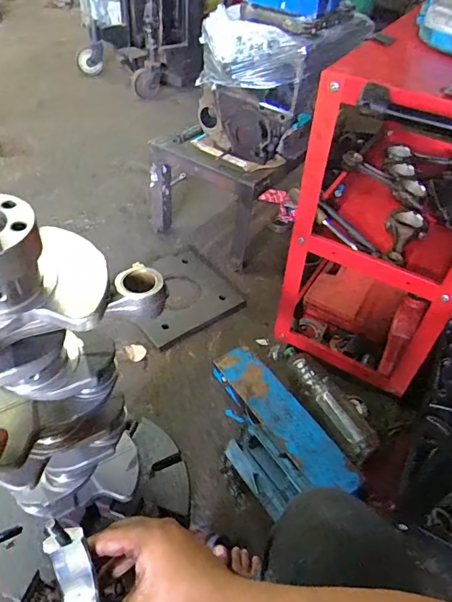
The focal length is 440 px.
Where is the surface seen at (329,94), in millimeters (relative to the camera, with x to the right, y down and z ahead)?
(162, -322, 684)

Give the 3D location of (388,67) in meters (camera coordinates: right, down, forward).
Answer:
(0.320, -0.458, 0.862)

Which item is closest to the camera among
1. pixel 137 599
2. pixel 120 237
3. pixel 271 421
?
pixel 137 599

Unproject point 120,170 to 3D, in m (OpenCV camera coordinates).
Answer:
(-0.425, -0.522, 1.759)

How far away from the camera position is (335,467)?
924 mm

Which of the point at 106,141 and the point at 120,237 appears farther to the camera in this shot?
the point at 106,141

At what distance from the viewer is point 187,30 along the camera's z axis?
2.107 meters

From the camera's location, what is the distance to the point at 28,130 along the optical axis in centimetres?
192.7

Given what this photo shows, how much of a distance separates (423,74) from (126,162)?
124.5 cm

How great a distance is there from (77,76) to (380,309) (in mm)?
2089

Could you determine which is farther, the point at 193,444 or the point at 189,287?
the point at 189,287

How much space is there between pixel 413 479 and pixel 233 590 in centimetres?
70.2

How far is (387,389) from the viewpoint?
3.414 feet

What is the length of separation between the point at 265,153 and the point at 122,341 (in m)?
0.643

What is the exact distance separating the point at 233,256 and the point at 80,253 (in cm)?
100.8

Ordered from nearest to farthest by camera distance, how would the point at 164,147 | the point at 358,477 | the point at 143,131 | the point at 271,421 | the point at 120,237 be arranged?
the point at 358,477, the point at 271,421, the point at 164,147, the point at 120,237, the point at 143,131

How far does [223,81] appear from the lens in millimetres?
1066

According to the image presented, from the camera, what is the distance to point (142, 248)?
1453 mm

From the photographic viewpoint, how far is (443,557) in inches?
32.37

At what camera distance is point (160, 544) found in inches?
13.58

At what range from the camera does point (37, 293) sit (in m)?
0.347

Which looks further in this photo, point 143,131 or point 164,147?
point 143,131

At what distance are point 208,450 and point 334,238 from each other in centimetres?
53.2
